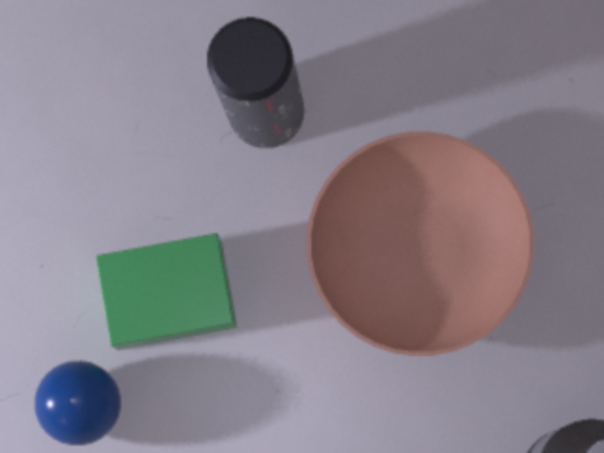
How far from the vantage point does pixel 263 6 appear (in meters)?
1.09

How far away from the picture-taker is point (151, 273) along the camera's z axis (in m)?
1.03

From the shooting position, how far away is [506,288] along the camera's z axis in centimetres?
102.2

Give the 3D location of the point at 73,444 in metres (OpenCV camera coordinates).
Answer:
(-0.150, 0.143, 1.006)

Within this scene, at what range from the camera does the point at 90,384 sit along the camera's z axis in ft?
3.26

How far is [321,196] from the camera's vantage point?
102.7 cm

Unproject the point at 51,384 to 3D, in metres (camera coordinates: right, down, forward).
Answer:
(-0.162, 0.103, 0.996)

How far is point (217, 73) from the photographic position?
3.087ft

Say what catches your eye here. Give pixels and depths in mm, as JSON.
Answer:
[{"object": "box", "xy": [166, 291], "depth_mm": 1025}, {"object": "can", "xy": [256, 81], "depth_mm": 939}]

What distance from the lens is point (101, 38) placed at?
3.575 ft

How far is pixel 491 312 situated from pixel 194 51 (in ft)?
0.91

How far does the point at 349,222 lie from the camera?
3.435 ft
